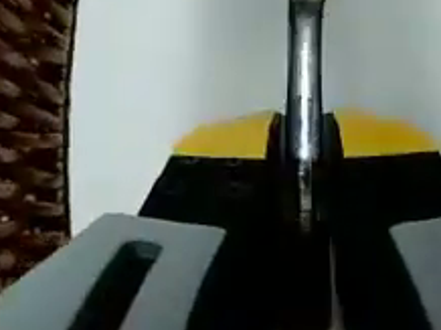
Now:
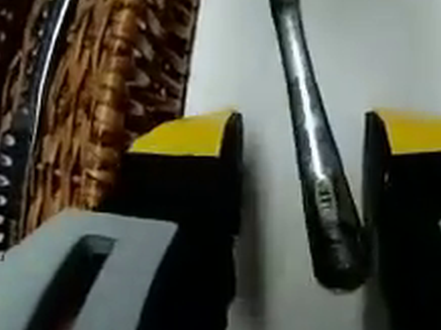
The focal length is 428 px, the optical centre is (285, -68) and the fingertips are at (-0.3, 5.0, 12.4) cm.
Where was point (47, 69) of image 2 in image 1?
out of view
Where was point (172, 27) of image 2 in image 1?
[42, 53]
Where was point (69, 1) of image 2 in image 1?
out of view
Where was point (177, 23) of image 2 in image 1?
[47, 47]
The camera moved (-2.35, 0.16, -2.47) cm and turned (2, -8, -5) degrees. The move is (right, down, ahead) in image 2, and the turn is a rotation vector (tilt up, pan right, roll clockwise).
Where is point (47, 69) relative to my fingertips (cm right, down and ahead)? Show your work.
Match in image 1: out of view, so can't triangulate
Depth by eye ≈ 15.4 cm
Right of the camera ≈ -10.1 cm
Down from the camera ≈ 5.8 cm
From the fingertips = (right, down, depth) − fingertips = (-10.1, 5.8, 15.4) − (-0.3, 5.0, 12.4) = (-9.8, 0.8, 3.0) cm
Between the fingers? no
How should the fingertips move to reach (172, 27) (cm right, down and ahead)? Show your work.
Match in image 1: (42, 53)
Lens distortion: too large to triangulate
Depth by eye ≈ 14.8 cm
Right of the camera ≈ -4.1 cm
Down from the camera ≈ 3.4 cm
From the fingertips = (right, down, depth) − fingertips = (-4.1, 3.4, 14.8) − (-0.3, 5.0, 12.4) = (-3.8, -1.6, 2.4) cm
Between the fingers? no
